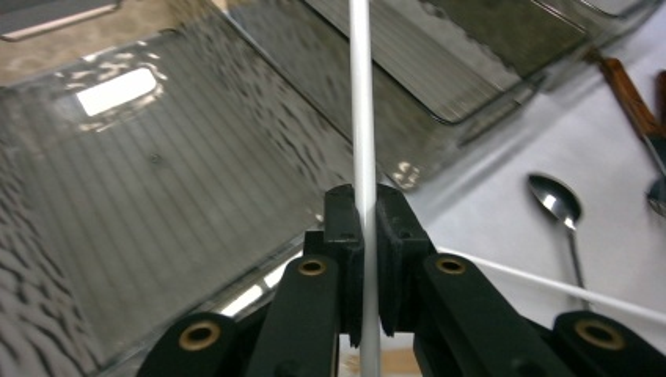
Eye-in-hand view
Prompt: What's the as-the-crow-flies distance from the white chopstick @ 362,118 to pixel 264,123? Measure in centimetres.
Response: They're about 16.0 centimetres apart.

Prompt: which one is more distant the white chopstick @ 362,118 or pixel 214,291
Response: That would be pixel 214,291.

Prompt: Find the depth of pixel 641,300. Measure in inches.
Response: Roughly 8.5 inches from the viewpoint.

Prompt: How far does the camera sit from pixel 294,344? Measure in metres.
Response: Roughly 0.051 metres.

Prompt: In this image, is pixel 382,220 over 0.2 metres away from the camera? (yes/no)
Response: No.

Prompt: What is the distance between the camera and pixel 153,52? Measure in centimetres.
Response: Pixel 153,52 sits about 28.8 centimetres away.

